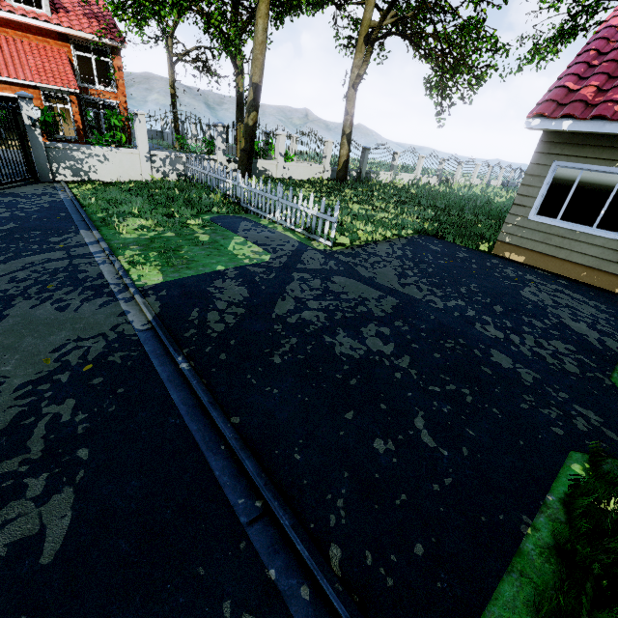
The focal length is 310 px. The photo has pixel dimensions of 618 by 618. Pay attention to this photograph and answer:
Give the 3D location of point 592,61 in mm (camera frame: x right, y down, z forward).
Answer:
(6599, -5767, 7195)

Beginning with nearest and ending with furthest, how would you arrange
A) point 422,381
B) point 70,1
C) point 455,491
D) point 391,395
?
point 455,491, point 391,395, point 422,381, point 70,1

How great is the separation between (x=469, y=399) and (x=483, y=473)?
0.93 meters

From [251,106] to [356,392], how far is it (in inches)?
545

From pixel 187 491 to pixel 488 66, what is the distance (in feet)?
59.8

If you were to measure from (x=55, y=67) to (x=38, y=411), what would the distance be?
24731mm

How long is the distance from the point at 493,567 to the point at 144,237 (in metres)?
7.77

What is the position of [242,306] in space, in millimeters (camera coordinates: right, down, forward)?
(-1010, -37, 4719)

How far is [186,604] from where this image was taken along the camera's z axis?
5.82 ft

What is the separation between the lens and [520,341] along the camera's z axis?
4.70 metres

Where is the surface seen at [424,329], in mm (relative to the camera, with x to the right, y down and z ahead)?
(1743, 314, 4668)

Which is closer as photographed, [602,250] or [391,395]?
[391,395]

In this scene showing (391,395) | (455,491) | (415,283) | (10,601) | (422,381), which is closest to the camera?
(10,601)

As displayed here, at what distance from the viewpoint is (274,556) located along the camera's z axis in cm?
204

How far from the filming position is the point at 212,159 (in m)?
14.2

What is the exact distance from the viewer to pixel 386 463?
8.76 ft

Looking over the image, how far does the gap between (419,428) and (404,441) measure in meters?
0.25

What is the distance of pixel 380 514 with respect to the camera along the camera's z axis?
91.3 inches

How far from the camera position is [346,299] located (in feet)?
17.2

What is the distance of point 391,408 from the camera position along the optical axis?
126 inches

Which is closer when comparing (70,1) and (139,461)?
(139,461)

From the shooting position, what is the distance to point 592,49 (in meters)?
7.30

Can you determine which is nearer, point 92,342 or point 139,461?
point 139,461
